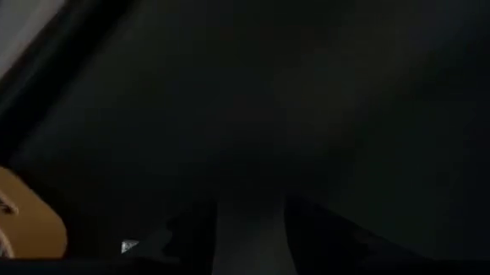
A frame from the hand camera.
- hand-cam up/down offset from the gripper axis to the yellow bowl at (0, 219): 23 mm down
- the yellow bowl at (0, 219) offset left or right of the jaws: 123 mm to the left
- forward distance from the gripper tips along the approach axis to the yellow bowl at (0, 219): 21 mm
